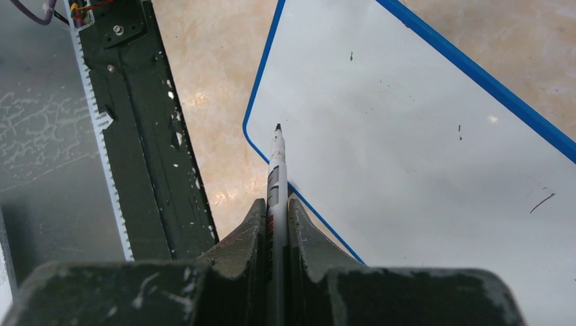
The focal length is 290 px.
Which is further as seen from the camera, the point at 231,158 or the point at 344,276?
the point at 231,158

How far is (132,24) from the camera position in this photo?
0.403m

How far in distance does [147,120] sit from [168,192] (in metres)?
0.102

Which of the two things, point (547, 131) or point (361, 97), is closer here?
point (547, 131)

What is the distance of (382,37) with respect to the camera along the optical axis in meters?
0.187

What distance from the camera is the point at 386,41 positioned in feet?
0.613

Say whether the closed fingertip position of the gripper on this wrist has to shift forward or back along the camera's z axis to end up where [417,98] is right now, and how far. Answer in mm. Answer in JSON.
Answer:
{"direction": "forward", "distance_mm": 46}

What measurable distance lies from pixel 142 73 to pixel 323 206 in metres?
0.304

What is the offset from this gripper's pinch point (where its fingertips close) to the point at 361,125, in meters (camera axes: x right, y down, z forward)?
(0.062, -0.052, 0.087)

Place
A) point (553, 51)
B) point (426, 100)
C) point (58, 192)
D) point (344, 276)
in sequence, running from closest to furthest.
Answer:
1. point (344, 276)
2. point (426, 100)
3. point (553, 51)
4. point (58, 192)

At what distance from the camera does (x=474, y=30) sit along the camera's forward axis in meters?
0.325

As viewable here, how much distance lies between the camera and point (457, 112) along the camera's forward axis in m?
0.184

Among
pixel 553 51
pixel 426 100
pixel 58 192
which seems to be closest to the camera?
pixel 426 100

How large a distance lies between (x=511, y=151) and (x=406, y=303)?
0.632 feet

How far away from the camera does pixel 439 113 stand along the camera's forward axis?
0.192 metres

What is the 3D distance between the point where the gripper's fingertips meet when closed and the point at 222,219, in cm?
23.7

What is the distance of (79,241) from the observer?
39.8cm

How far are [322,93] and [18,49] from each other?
49.8 centimetres

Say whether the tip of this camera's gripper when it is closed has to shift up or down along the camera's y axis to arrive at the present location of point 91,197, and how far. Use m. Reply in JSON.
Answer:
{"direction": "down", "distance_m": 0.024}

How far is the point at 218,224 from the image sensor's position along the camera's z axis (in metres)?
0.368

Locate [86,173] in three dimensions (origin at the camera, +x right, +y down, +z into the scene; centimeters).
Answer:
(-28.0, 1.2, 40.3)

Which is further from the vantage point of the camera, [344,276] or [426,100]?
[426,100]

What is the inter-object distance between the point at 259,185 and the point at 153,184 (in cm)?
14.5

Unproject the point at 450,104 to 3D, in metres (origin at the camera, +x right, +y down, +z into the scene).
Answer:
(0.103, -0.038, 0.184)

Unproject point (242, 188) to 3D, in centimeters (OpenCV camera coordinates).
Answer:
(-5.6, 2.9, 36.5)

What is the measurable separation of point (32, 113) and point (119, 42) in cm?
17.3

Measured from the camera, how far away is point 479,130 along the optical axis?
182 mm
